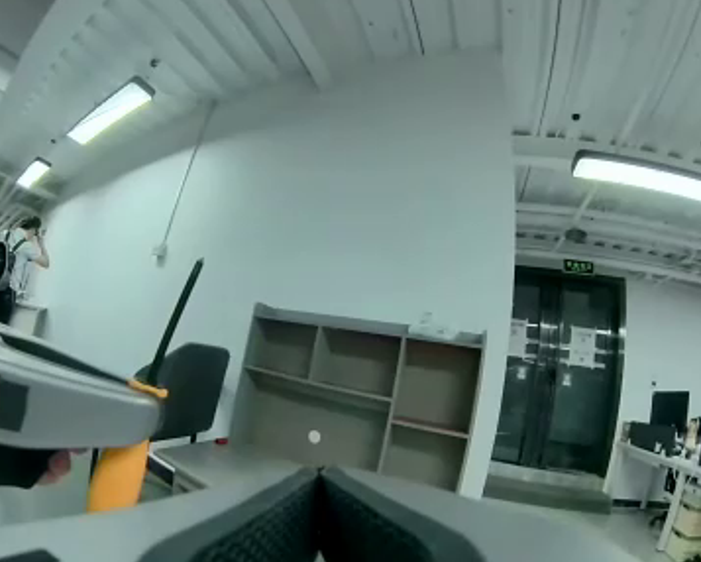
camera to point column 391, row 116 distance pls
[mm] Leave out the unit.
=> 1412
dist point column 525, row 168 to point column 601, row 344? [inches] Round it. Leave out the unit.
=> 93
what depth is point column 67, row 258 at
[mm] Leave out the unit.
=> 2372
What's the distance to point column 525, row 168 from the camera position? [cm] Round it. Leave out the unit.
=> 222
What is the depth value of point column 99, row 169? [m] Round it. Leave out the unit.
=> 2.66
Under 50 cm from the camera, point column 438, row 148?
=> no
